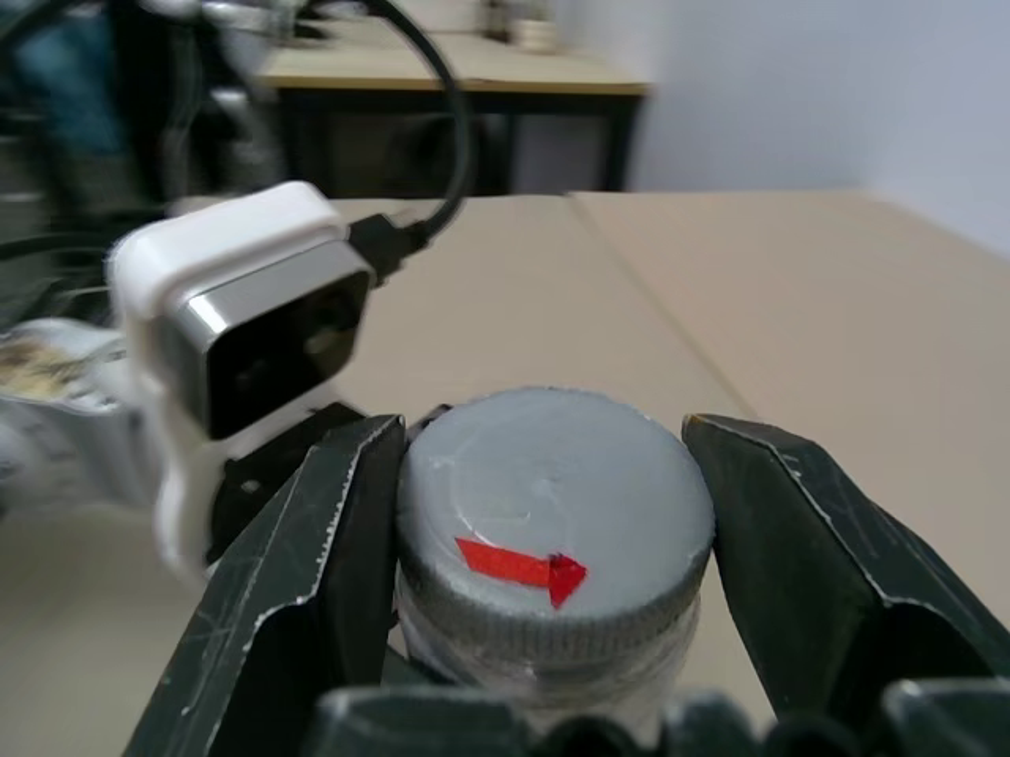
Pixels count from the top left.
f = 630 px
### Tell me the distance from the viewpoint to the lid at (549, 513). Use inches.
3.3 inches.

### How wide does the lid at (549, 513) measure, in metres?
0.043 metres.

